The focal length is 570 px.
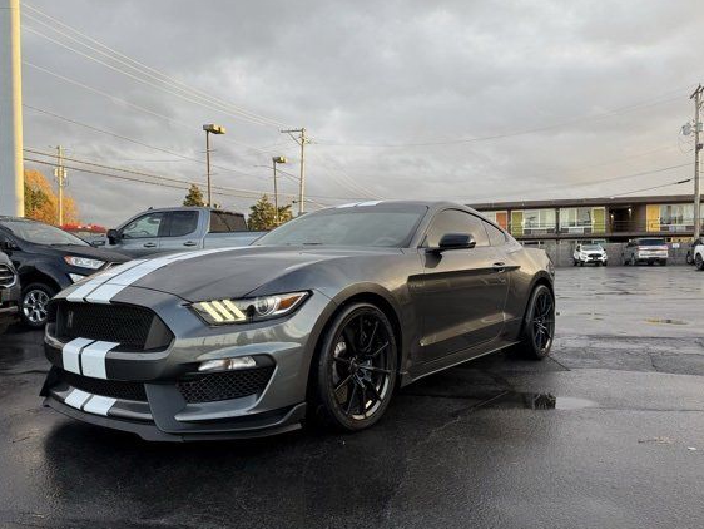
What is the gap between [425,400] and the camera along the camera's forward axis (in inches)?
170

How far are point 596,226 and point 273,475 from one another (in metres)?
62.9

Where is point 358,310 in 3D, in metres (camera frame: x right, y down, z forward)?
(0.04, 0.28, 3.47)

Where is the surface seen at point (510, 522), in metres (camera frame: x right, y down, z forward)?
(0.68, 1.10, 2.46)

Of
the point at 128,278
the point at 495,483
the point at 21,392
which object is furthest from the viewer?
the point at 21,392

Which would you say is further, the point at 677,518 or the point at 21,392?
the point at 21,392

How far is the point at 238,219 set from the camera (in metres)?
11.9

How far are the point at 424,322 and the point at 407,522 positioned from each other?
1.72 metres

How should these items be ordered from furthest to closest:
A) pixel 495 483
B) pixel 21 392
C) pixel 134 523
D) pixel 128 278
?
pixel 21 392 > pixel 128 278 > pixel 495 483 > pixel 134 523

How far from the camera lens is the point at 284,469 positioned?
297 centimetres

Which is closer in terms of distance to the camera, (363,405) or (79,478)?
(79,478)

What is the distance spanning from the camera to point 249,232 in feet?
33.3

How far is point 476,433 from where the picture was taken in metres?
3.57

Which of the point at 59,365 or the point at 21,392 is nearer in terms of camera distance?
the point at 59,365

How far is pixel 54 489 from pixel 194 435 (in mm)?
704

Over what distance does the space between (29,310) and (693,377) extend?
8.11m

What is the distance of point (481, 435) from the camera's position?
11.6 ft

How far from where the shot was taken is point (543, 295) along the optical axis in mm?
5928

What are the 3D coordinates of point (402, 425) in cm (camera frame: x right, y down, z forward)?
(33, 104, 370)

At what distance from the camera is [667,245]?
37628 millimetres

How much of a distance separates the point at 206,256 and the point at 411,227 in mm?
1563

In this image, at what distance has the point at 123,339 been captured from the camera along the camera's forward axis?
3.11 metres

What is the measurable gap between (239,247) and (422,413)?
1.77m
